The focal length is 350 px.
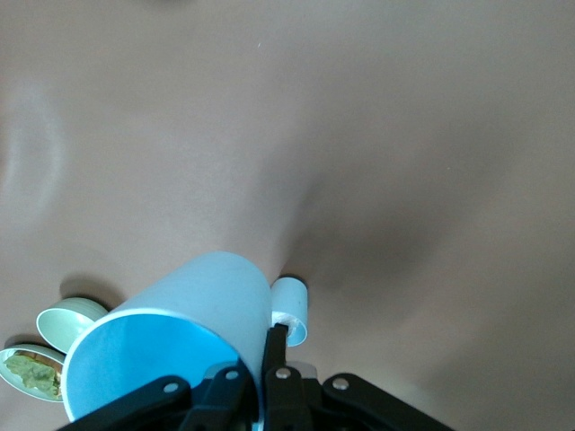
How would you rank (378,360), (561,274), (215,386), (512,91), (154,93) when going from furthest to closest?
(378,360) > (561,274) > (154,93) > (512,91) > (215,386)

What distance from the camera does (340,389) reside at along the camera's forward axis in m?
0.106

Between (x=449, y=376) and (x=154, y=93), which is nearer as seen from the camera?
(x=154, y=93)

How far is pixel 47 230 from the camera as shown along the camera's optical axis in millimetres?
550

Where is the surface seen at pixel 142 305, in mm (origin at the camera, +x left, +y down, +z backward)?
(50, 30, -117)

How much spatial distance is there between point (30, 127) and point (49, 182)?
0.267 feet

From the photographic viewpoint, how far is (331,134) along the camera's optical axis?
42.7cm

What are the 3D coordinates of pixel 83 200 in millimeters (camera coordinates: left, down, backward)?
(309, -24, -516)

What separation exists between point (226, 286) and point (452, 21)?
1.201ft

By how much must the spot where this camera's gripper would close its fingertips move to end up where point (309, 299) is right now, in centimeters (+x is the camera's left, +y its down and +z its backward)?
(-4.4, 7.7, -41.2)

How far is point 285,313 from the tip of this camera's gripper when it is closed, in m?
0.303

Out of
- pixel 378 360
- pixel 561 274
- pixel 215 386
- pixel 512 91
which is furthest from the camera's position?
pixel 378 360

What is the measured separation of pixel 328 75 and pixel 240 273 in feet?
0.999

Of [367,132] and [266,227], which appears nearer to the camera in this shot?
[367,132]

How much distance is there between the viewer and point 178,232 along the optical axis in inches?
20.84

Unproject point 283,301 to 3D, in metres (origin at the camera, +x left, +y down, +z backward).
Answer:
(0.009, 0.118, -0.486)

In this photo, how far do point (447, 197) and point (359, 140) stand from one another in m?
0.142

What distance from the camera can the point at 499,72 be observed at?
1.221ft

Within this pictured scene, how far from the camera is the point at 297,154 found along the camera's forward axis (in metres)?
0.446

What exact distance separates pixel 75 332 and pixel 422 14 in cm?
71.1

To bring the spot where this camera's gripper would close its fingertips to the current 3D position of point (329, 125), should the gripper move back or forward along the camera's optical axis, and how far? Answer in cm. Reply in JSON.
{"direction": "forward", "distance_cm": 25.9}

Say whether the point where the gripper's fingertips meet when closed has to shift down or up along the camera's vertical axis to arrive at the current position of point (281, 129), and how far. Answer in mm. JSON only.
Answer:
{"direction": "up", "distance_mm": 168}

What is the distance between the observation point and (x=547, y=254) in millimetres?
486

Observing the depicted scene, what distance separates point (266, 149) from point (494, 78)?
0.271 m

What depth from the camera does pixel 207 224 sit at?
20.36 inches

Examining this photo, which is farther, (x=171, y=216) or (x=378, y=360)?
(x=378, y=360)

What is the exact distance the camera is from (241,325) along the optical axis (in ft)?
0.415
